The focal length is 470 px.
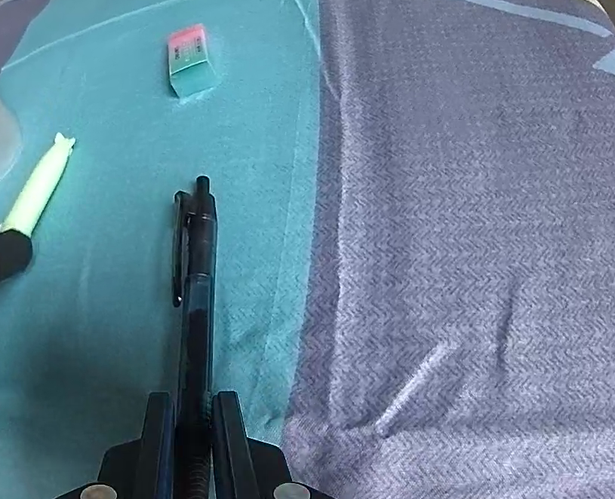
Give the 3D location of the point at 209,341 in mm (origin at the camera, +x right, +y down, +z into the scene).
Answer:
(-28, 26, 129)

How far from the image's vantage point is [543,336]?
0.121m

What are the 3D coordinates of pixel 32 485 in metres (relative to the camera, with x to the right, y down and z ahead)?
(-0.091, 0.082, 0.124)

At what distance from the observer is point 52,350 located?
0.151m

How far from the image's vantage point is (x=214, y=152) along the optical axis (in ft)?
0.599

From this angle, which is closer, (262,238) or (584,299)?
(584,299)

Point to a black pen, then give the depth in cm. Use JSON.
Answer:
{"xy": [195, 291], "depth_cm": 13.7}

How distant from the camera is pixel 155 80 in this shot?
21.9cm

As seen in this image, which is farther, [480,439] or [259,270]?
[259,270]

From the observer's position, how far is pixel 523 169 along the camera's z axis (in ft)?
0.492

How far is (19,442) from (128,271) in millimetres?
77

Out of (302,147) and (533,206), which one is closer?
(533,206)

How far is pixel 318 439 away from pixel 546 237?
0.094m

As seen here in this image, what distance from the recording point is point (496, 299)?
130mm

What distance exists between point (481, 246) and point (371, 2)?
14.3 cm

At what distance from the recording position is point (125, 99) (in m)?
0.218

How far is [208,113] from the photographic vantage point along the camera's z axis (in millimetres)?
196

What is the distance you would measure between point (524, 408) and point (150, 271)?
0.429 ft
